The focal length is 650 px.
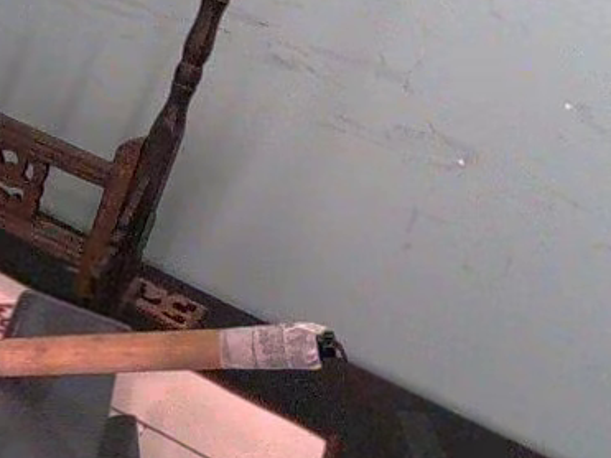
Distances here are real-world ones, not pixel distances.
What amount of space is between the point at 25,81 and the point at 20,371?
11.05 inches

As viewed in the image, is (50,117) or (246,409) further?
(50,117)

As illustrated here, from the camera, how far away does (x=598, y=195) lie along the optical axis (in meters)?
0.391

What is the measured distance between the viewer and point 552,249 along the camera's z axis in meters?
0.407

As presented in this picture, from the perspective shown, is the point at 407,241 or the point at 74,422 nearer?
the point at 74,422

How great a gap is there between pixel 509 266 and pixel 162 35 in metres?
0.260

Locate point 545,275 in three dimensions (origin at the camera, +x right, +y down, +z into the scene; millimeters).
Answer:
(146, 29, 413)

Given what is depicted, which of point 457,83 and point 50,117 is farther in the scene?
point 50,117

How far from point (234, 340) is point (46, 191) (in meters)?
0.296

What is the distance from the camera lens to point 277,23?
0.387m

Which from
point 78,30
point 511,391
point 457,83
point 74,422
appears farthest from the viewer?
point 511,391

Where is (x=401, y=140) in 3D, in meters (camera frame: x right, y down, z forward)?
(0.057, -0.053, 0.399)

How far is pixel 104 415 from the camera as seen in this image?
23.5cm

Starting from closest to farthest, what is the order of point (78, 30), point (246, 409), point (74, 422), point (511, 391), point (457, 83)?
point (74, 422), point (246, 409), point (457, 83), point (78, 30), point (511, 391)

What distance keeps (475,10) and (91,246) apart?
0.243 meters

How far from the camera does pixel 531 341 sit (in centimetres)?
43.1

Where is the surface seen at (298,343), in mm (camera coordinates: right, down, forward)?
(-2, 36, 205)

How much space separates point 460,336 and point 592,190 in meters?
0.122

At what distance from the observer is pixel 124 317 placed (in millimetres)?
387

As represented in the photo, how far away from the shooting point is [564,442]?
0.451m

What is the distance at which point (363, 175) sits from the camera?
41.1 centimetres

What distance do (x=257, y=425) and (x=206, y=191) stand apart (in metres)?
0.161

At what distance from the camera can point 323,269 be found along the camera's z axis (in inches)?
17.23
